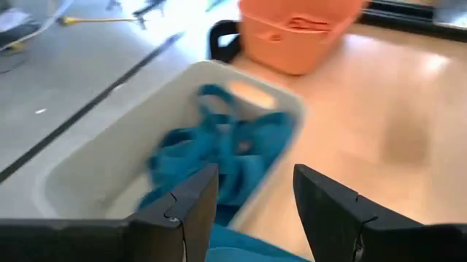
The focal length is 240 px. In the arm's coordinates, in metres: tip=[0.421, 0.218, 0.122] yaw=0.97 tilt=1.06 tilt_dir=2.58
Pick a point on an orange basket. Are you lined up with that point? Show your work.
Orange basket: at (290, 53)
Going straight down, the gripper lands at: (257, 250)
Error right in the image ≈ 0.061 m
Error up in the image ≈ 0.240 m
Image right, in the arm's axes = (cos(yaw), sin(yaw)) = (cos(0.97), sin(0.97)) = (0.565, 0.825)
Image up, in the arm's axes = (-sin(yaw), cos(yaw)) = (-0.825, 0.565)
Move = error right × image right + error up × image up = 0.061 × (0.565, 0.825) + 0.240 × (-0.825, 0.565) = (-0.164, 0.186) m
Target = tip + move = (0.421, 0.218) + (-0.164, 0.186) = (0.257, 0.404) m
Length of the move = √((-0.164)² + 0.186²) = 0.248 m
Lined up (within 0.02 m)? 0.248 ≥ 0.02, so no
